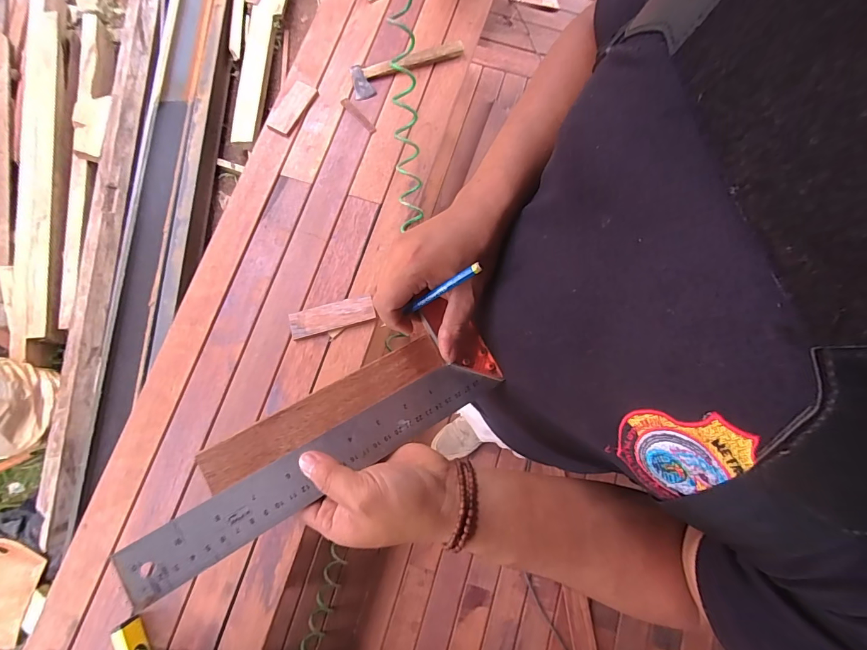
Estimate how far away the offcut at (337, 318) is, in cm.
91.4
